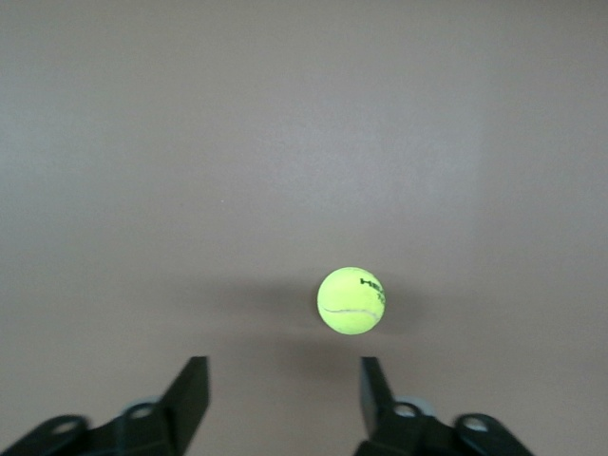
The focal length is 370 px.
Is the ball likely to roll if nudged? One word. Yes
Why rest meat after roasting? Resting lets the juices settle back through the meat so fewer run out when it's cut.
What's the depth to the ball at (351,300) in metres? 0.338 meters
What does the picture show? A bright yellow-green tennis ball sits on a plain grey surface in front of two black gripper fingers.
